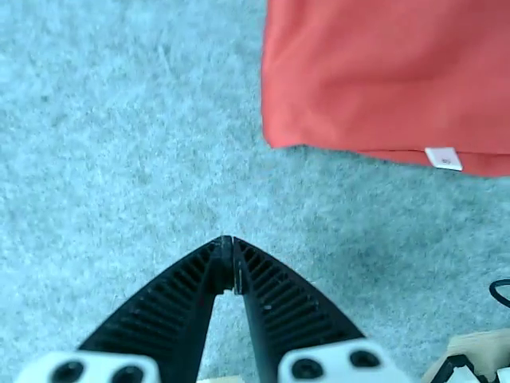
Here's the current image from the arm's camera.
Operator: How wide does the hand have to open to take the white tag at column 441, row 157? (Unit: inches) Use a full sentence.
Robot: A gripper closing on the white tag at column 441, row 157 needs an opening of about 0.7 in.
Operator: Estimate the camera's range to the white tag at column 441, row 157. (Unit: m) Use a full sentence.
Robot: The range from the camera to the white tag at column 441, row 157 is 0.219 m.
